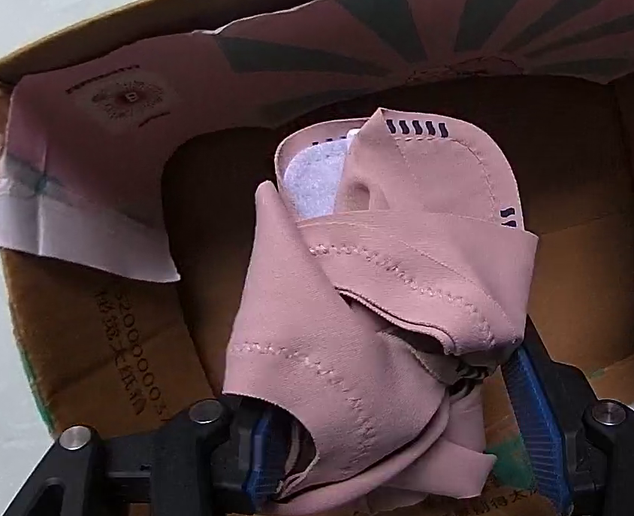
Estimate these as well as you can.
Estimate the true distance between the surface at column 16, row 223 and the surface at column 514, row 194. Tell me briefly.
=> Somewhere around 12.5 centimetres.
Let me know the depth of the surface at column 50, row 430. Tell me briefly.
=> Roughly 9.8 centimetres.
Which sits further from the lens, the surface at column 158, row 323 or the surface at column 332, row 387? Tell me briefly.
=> the surface at column 158, row 323
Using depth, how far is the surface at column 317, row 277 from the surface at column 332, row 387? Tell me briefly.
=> Looks like 2.0 centimetres.
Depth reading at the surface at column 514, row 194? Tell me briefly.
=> I'd say 10.5 centimetres.
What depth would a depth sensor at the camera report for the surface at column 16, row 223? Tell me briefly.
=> About 9.9 centimetres.
